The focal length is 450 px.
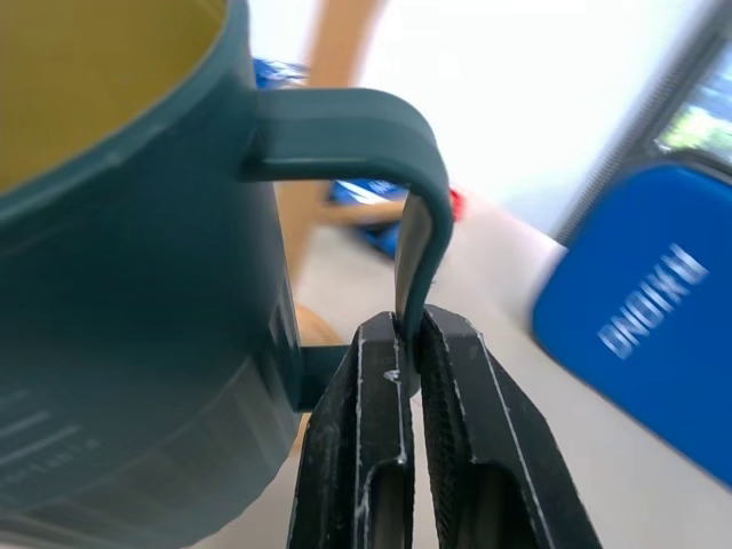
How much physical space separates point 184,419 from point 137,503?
2.8cm

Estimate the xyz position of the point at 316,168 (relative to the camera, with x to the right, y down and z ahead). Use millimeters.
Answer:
(-6, -14, 62)

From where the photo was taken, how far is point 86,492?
0.250 feet

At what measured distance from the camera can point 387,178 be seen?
65 millimetres

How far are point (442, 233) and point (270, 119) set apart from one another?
0.030 metres

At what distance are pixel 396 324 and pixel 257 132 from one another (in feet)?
0.144

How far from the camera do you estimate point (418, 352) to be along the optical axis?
0.291ft

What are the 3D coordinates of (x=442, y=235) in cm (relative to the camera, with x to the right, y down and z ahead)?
(1.2, -0.6, 6.9)

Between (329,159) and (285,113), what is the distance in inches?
0.42

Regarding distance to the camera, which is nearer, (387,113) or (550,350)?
(387,113)

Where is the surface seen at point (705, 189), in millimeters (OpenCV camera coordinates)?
(203, -50, 263)

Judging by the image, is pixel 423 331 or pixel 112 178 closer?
pixel 112 178

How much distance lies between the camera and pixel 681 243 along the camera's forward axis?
0.277 m

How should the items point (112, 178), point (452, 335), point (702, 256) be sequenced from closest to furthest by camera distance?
point (112, 178), point (452, 335), point (702, 256)

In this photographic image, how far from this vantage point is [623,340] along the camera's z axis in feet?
1.043

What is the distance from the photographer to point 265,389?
0.092m

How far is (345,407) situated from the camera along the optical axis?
0.219ft

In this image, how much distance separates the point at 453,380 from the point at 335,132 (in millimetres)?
41

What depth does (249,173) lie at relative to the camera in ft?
0.204

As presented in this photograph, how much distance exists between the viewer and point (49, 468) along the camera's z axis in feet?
0.223

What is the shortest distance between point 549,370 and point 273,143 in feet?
1.122

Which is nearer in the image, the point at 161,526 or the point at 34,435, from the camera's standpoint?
the point at 34,435

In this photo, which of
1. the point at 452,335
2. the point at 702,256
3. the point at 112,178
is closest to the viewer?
the point at 112,178
